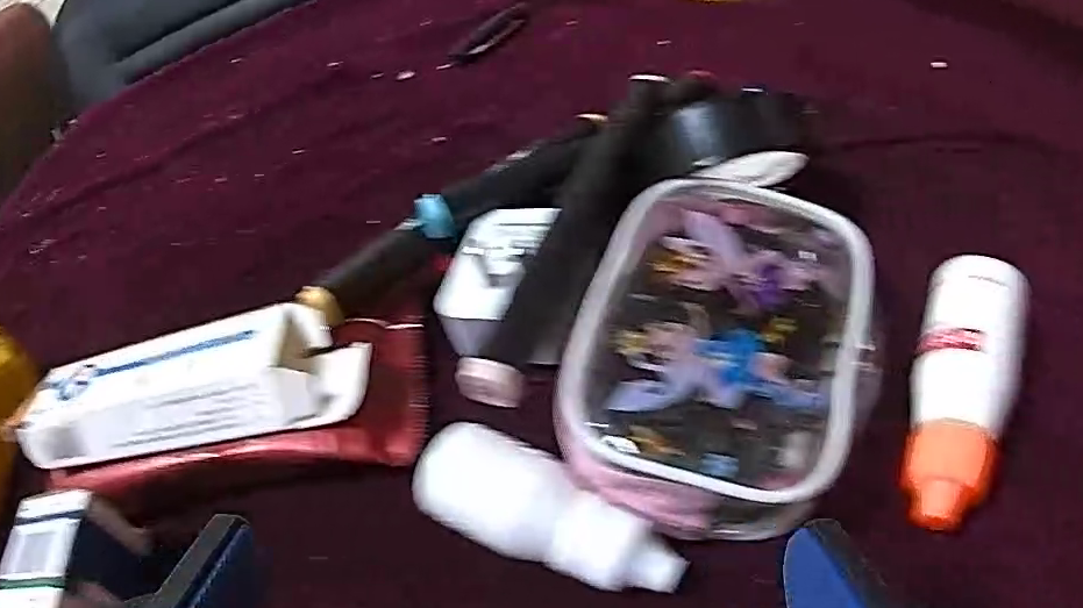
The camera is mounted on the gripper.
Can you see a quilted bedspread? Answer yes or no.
No
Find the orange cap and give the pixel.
952,458
